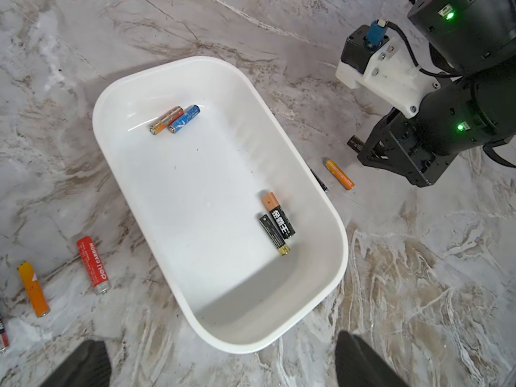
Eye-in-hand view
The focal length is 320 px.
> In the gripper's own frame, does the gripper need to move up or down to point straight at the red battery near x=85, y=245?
To aim directly at the red battery near x=85, y=245, the end effector must shift, in its own frame, down.
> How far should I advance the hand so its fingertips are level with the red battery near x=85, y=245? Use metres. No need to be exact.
Looks like 0.16 m.
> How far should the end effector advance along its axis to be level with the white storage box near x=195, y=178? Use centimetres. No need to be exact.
Still 24 cm.
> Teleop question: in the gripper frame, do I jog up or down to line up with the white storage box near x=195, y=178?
Move the gripper down.
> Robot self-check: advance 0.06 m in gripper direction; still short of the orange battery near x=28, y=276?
yes
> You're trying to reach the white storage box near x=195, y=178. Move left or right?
Left, as far as I can tell.
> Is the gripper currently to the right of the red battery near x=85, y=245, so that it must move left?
yes
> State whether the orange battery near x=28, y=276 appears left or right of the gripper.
My answer: left.
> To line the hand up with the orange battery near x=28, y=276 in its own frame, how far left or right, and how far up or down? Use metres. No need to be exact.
Move the gripper 0.16 m to the left and 0.10 m down.
